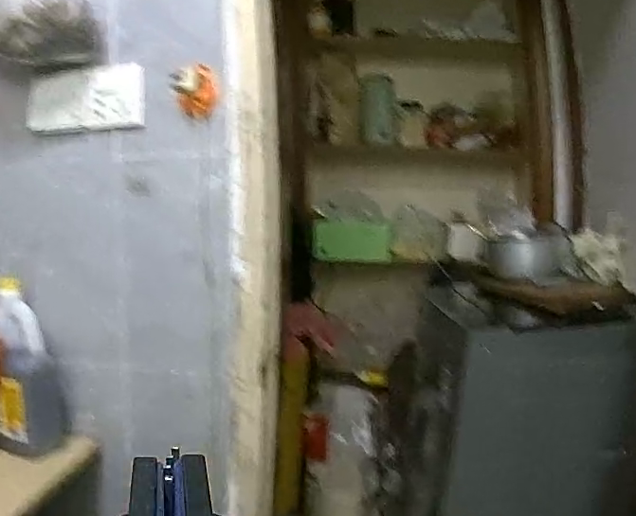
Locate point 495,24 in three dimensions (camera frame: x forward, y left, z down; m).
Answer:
(1.910, -0.675, -0.827)

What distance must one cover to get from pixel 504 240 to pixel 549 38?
87.6cm

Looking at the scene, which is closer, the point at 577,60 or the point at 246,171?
the point at 246,171

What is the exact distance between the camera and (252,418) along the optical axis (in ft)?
2.609

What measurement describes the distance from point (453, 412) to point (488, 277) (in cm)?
48.6

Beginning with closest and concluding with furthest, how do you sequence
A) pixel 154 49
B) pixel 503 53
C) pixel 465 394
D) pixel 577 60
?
pixel 154 49
pixel 465 394
pixel 577 60
pixel 503 53

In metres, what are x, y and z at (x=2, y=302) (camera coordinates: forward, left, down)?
(0.719, 0.432, 0.057)

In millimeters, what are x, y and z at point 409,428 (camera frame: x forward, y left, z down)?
(1677, -289, 492)

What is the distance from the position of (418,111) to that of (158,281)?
149.0cm

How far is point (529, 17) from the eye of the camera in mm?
1836

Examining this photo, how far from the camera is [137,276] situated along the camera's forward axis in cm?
77.2

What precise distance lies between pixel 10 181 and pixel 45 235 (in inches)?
3.96

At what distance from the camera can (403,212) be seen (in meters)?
2.074

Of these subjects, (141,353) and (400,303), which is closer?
(141,353)

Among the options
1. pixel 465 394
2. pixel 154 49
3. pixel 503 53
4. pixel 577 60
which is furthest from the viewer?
pixel 503 53

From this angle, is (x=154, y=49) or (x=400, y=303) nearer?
(x=154, y=49)

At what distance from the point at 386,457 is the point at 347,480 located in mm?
145

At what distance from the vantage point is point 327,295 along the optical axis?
2.087m

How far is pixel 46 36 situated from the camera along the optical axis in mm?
664

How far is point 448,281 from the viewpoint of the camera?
6.052 ft

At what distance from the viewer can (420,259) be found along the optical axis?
198.6 cm

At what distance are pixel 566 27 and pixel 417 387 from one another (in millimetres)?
1253

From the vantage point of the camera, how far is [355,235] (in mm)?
1904
